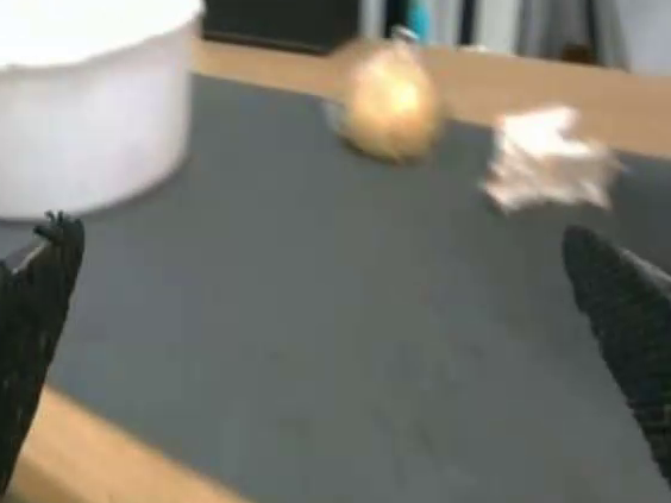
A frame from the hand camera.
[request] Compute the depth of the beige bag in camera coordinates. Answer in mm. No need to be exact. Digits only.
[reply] 457
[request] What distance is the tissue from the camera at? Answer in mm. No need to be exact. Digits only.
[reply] 414
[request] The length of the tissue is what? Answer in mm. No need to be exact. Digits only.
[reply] 91
